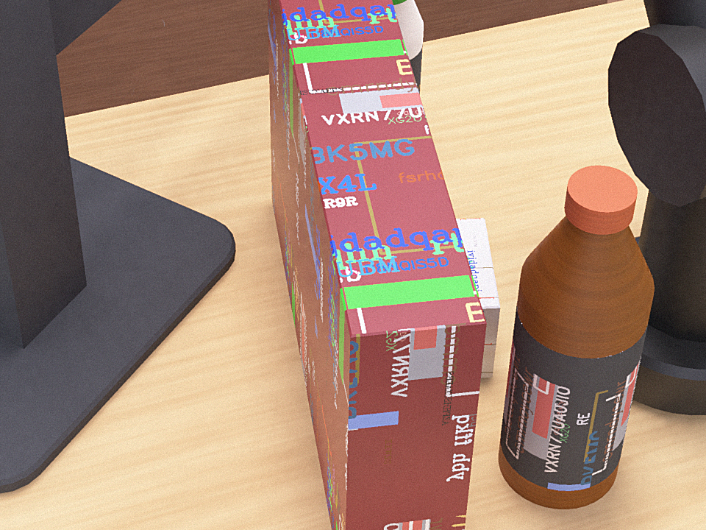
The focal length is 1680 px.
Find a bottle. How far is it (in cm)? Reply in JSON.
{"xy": [576, 347], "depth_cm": 74.5}
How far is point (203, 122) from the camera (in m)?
1.033
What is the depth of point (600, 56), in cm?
108.8
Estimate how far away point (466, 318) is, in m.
0.669
